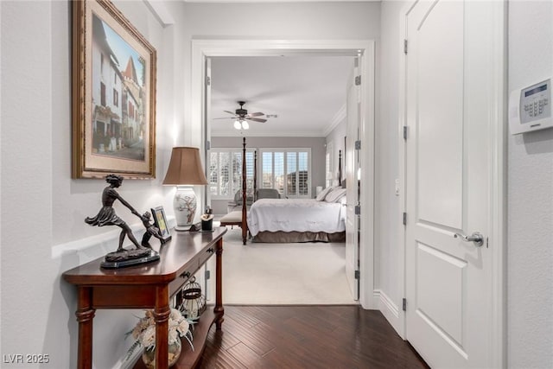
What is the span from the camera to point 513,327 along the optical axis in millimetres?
1162

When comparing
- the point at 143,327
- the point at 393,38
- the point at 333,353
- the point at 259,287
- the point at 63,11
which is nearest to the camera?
the point at 63,11

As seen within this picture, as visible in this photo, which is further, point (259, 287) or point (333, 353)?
point (259, 287)

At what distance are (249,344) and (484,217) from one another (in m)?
1.69

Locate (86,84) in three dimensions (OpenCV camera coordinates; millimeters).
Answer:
(-922, -487, 1354)

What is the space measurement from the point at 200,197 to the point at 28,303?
1651 millimetres

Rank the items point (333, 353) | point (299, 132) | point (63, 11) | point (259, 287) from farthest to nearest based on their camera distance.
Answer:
point (299, 132), point (259, 287), point (333, 353), point (63, 11)

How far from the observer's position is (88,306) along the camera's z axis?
120cm

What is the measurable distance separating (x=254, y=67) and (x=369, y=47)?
1.93 metres

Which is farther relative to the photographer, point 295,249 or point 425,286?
point 295,249

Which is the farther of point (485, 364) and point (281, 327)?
point (281, 327)

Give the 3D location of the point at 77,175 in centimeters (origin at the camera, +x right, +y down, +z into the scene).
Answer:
(-94, -4, 132)

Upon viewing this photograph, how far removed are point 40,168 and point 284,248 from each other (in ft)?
13.3

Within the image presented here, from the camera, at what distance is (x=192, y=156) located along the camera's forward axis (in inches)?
82.7

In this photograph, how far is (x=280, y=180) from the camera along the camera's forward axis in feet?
30.3

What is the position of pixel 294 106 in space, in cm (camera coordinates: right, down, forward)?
(39, -169, 606)

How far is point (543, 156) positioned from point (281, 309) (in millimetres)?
2161

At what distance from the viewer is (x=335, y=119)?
22.9 feet

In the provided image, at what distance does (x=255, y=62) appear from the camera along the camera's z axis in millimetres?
3846

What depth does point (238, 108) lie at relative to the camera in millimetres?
6105

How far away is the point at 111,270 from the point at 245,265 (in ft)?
8.96

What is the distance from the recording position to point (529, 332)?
42.8 inches

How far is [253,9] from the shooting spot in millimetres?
2570
